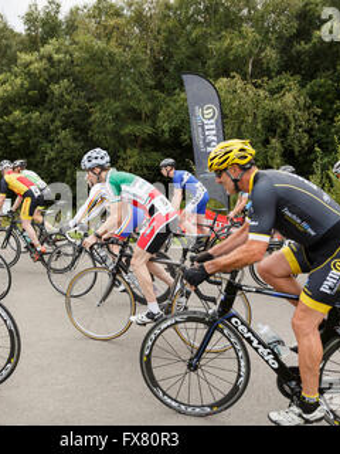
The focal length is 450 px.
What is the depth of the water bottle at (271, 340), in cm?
330.1
